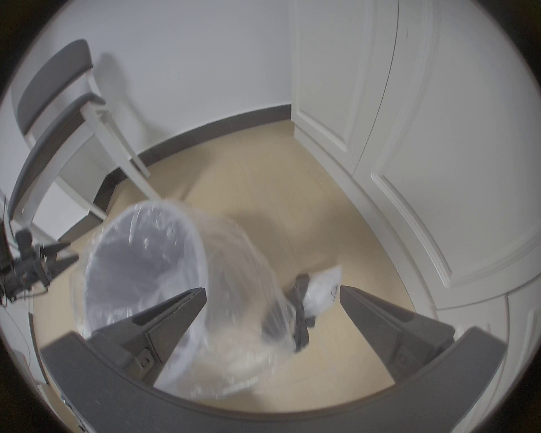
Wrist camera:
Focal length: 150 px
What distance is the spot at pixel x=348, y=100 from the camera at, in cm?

The range from the camera to the spot at pixel x=348, y=100 is 25.7 cm.

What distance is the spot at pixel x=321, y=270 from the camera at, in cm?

The range from the camera to the spot at pixel x=321, y=270 is 33.4 cm.

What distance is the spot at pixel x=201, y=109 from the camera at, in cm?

The range from the camera to the spot at pixel x=201, y=109 is 55.1 cm.

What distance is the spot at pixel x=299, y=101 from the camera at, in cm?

The range from the camera to the spot at pixel x=299, y=101 is 44.3 cm.

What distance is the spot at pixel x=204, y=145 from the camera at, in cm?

The range from the camera to the spot at pixel x=204, y=145 is 67.8 cm.

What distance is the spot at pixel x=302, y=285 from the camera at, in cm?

The range from the camera to the spot at pixel x=302, y=285 is 26.1 cm.

